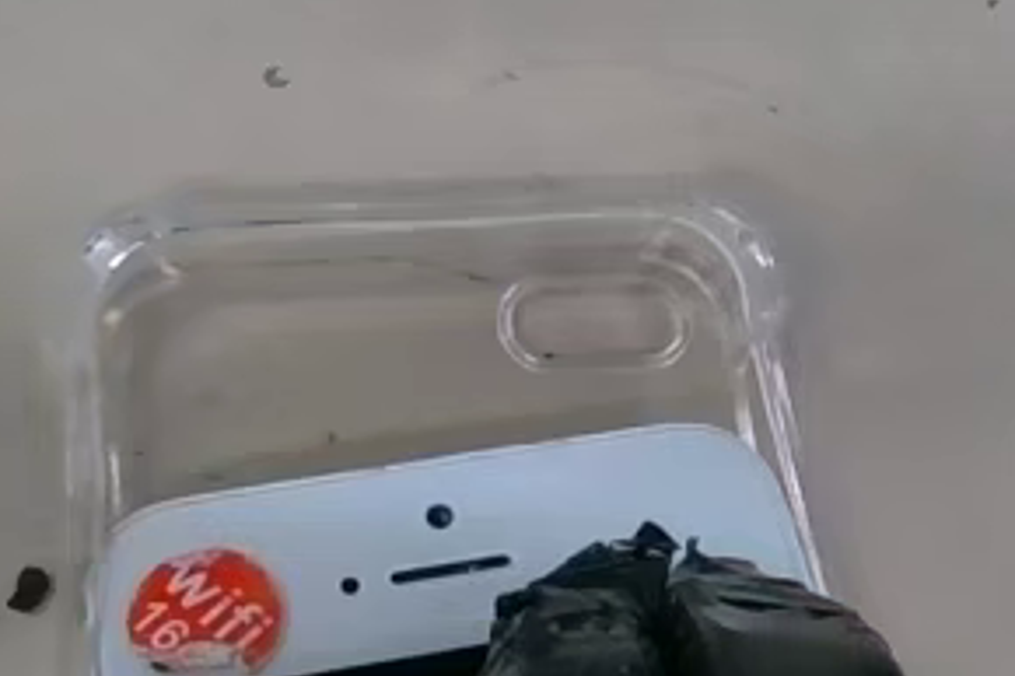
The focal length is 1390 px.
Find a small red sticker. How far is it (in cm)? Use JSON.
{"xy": [211, 611], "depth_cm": 10.0}
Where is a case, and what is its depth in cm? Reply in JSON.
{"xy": [302, 330], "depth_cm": 11.9}
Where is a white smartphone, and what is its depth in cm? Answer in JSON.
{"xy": [295, 628], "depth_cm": 10.1}
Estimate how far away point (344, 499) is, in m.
0.103
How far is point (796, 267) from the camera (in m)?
0.125
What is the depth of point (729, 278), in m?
0.124
